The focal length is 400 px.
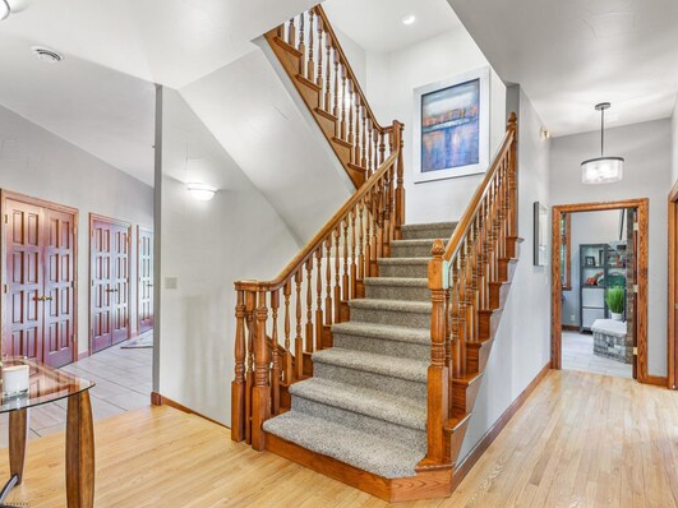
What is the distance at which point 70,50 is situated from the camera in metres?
3.07

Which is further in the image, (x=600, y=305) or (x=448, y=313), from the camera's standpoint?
(x=600, y=305)

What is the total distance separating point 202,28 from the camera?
2.71m

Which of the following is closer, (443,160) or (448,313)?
(448,313)

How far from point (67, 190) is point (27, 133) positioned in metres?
1.02

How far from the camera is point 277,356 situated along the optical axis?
2874 mm

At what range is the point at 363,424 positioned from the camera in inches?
97.5

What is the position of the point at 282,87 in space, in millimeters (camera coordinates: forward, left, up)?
(3176, 436, 1314)

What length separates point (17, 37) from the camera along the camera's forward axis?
2923 mm

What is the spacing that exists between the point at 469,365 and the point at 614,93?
2.88 meters

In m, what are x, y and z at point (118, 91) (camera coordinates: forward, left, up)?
(3.78, 2.01, 1.49)

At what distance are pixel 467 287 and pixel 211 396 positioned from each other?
2.88 metres

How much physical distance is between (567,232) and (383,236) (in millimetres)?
5454

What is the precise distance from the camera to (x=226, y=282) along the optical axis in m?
4.31

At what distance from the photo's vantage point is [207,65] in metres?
3.22

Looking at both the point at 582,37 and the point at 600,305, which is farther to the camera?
the point at 600,305

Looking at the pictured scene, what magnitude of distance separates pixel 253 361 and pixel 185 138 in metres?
2.23

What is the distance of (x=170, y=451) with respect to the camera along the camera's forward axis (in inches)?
107

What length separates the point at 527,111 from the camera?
3.58 metres

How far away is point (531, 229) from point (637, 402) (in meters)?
1.87

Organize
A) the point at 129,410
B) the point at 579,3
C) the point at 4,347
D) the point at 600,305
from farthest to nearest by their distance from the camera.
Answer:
the point at 600,305
the point at 4,347
the point at 129,410
the point at 579,3

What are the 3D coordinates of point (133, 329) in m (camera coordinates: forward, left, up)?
(7.78, 3.83, -1.42)

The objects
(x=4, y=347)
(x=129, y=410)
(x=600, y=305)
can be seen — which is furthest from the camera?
(x=600, y=305)
